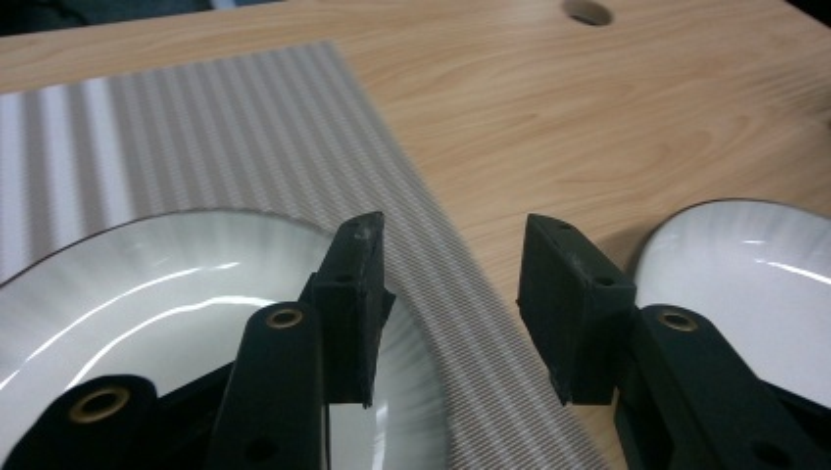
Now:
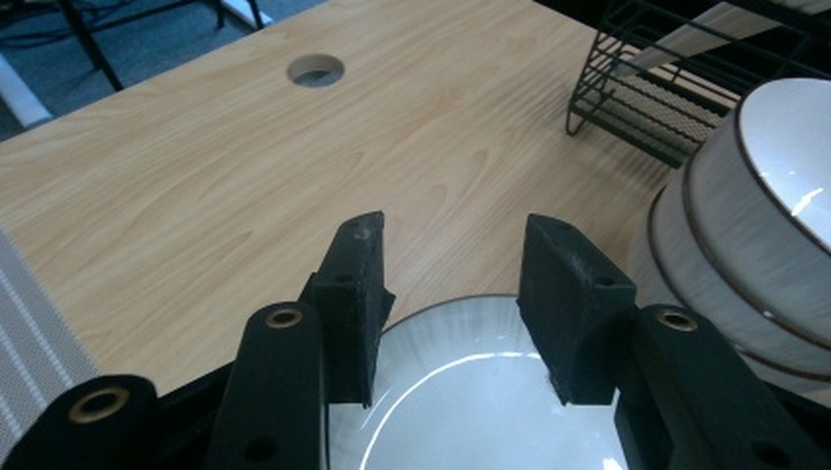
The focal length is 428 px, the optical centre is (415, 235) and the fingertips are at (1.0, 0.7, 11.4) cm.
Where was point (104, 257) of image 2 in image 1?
[416, 96]
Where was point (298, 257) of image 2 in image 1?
[577, 146]
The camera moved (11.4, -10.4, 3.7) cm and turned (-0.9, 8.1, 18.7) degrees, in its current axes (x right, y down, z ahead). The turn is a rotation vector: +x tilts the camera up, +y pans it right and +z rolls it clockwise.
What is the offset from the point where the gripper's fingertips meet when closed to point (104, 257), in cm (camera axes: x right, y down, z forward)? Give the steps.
In image 1: (416, 96)
Lens distortion: small
Corrected for the turn = (416, 96) rotated by (0.9, -8.1, -18.7) degrees = (309, 103)
Disparity in x = 309 - 104 = 205 px
Pixels from centre = 309 - 415 = -106 px
Depth = (focal length * move right - pixels from centre * move ahead) / disparity = (428 * 11.4 - (-106) * 3.7) / 205 = (4879.2 - (-392.2)) / 205 = 5271.4 / 205 = 25.7 cm
Right of the camera: about -18.9 cm
Down from the camera: about 1.3 cm
From the fingertips = (right, down, depth) - fingertips = (-18.9, 1.3, 25.7) - (1.0, 0.7, 11.4) = (-19.9, 0.6, 14.3) cm
Would closing now pinch that exact spot? no
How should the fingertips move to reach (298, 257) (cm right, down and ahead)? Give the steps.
In image 1: (577, 146)
Lens distortion: small
Corrected for the turn = (577, 146) rotated by (0.9, -8.1, -18.7) degrees = (476, 106)
Disparity in x = 476 - 298 = 178 px
Pixels from centre = 476 - 415 = 61 px
Depth = (focal length * move right - pixels from centre * move ahead) / disparity = (428 * 11.4 - 61 * 3.7) / 178 = (4879.2 - 225.7) / 178 = 4653.5 / 178 = 26.1 cm
Right of the camera = (x - centre x) * depth / focal length = (298 - 415) * 26.1 / 428 = -7.1 cm
Down from the camera = (y - centre y) * depth / focal length = (257 - 235) * 26.1 / 428 = 1.3 cm
From the fingertips = (right, down, depth) - fingertips = (-7.1, 1.3, 26.1) - (1.0, 0.7, 11.4) = (-8.1, 0.6, 14.7) cm
Would closing now pinch that exact spot? no
